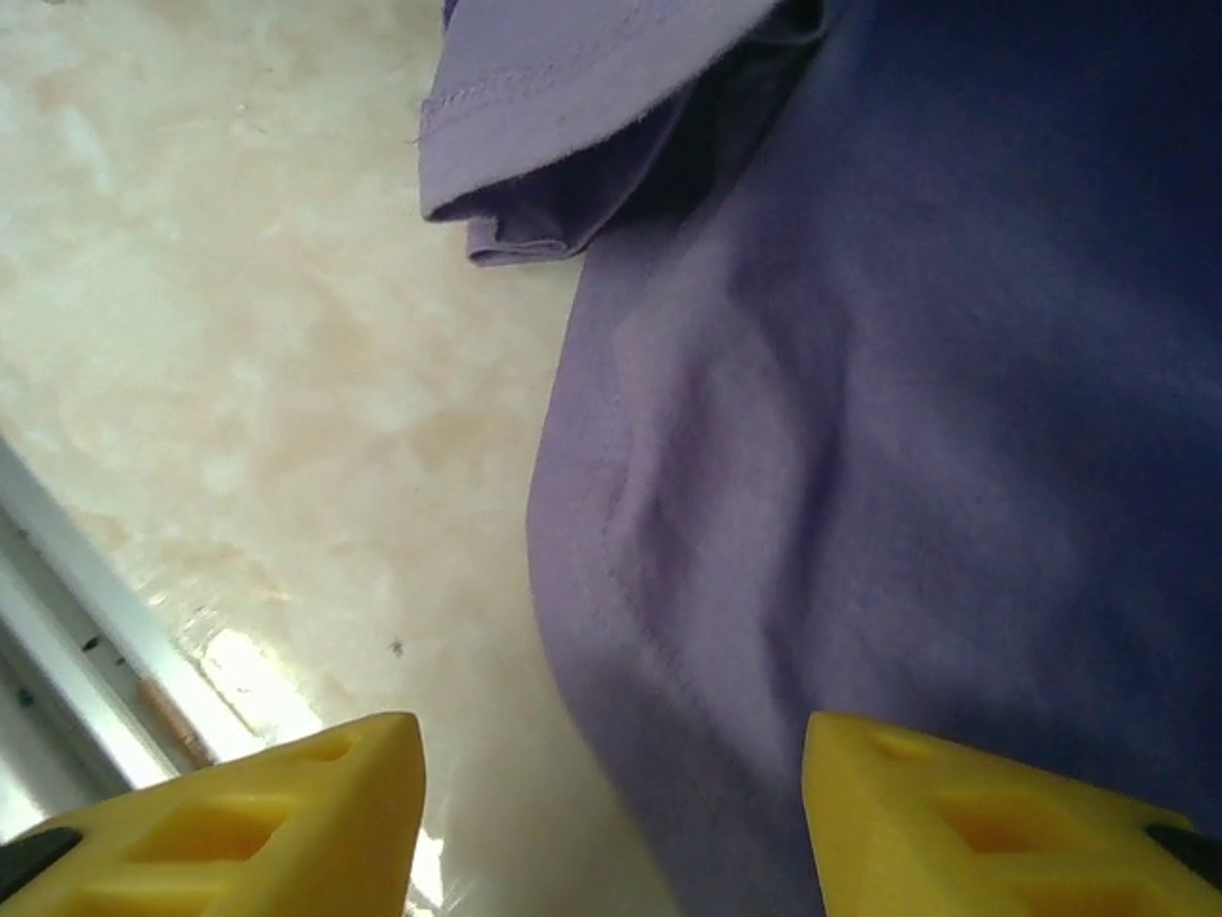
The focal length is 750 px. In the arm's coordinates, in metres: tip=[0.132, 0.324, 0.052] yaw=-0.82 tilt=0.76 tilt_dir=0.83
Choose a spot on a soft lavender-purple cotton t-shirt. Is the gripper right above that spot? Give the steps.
Soft lavender-purple cotton t-shirt: pixel (881, 453)
Going straight down, the gripper lands at: (633, 737)
Gap right in the image ≈ 0.049 m
Gap up in the image ≈ 0.051 m
Image right, in the arm's axes = (cos(yaw), sin(yaw)) = (cos(-0.82), sin(-0.82)) = (0.682, -0.731)
Image up, in the arm's axes = (-sin(yaw), cos(yaw)) = (0.731, 0.682)
Move = gap right * image right + gap up * image up = 0.049 * (0.682, -0.731) + 0.051 * (0.731, 0.682) = (0.071, -0.001) m
Target = tip + move = (0.132, 0.324) + (0.071, -0.001) = (0.203, 0.323) m
Distance to move = sqrt(0.071^2 + (-0.001)^2) = 0.071 m
Lined up (within 0.02 m)? 0.071 >= 0.02, so no
